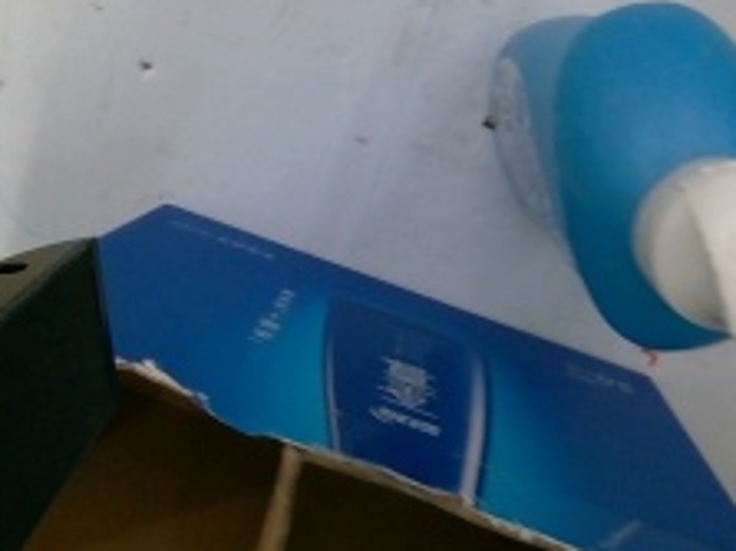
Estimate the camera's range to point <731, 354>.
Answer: About 13.4 in
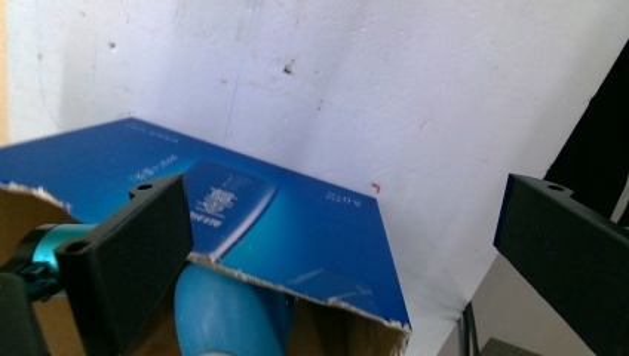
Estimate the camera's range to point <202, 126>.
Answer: About 11.8 in
